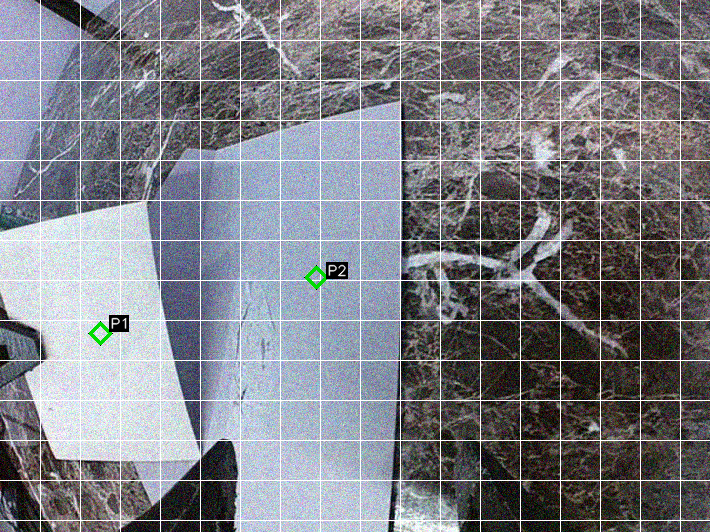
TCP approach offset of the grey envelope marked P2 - 3 inches.
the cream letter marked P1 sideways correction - 5 inches to the left.
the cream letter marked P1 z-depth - 6 inches.
